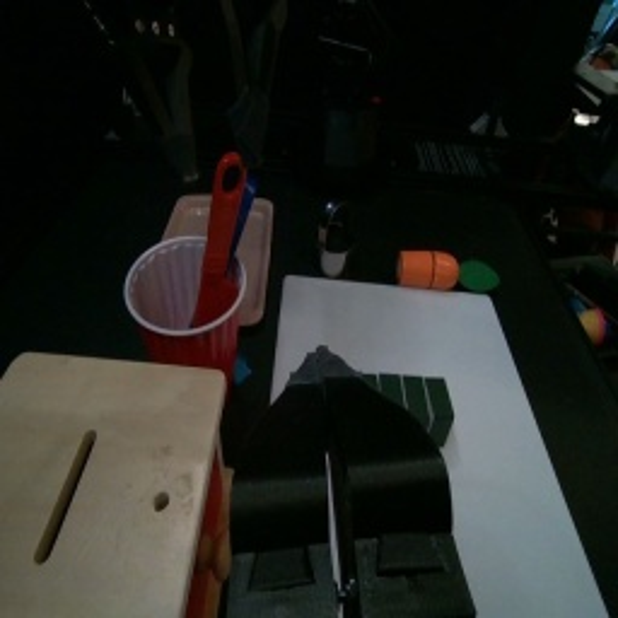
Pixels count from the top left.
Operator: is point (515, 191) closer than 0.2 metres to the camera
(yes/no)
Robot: no
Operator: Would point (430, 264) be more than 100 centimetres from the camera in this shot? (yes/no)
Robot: no
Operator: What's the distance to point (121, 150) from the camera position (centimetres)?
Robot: 61.3 centimetres
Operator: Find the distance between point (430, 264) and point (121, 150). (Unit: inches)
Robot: 20.2 inches
